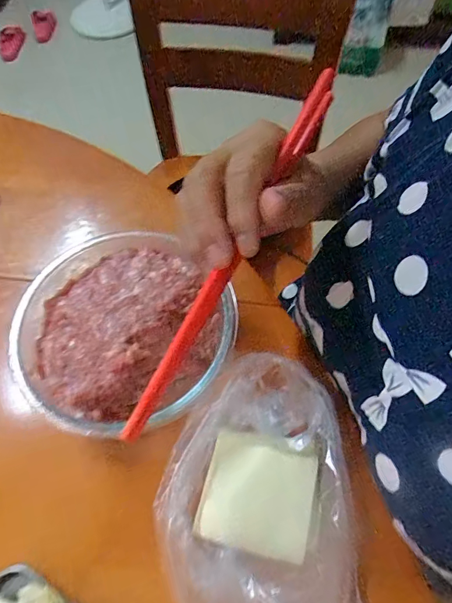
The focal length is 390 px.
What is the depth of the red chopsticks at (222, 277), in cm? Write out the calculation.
Edges: (333, 73), (132, 438)
Actual size ≈ 23.8 cm
Apparent size = sqrt((333 - 132)^2 + (438 - 73)^2) = 417 px
Distance from the camera = focal length * actual size / apparent size = 390 * 23.8 / 417 = 22.3 cm
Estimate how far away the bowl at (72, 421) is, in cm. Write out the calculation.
Edges: (8, 334), (237, 333)
Actual size ≈ 19.0 cm
Apparent size = sqrt((237 - 8)^2 + (334 - 333)^2) = 229 px
Distance from the camera = focal length * actual size / apparent size = 390 * 19.0 / 229 = 32.4 cm
